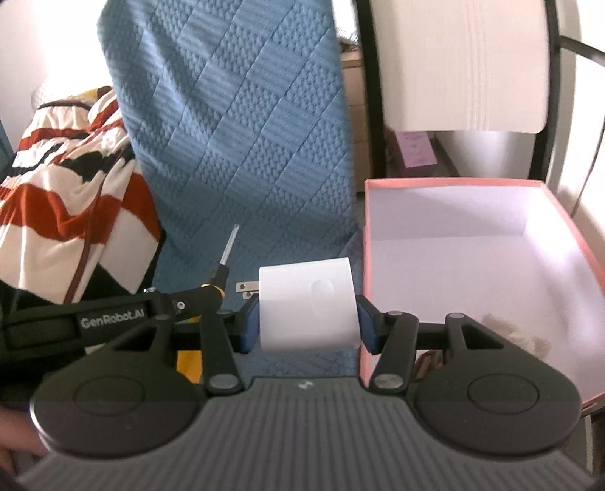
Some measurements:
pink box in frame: Yes
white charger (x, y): (x=306, y=308)
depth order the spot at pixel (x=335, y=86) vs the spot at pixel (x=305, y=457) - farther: The spot at pixel (x=335, y=86)
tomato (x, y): Not visible
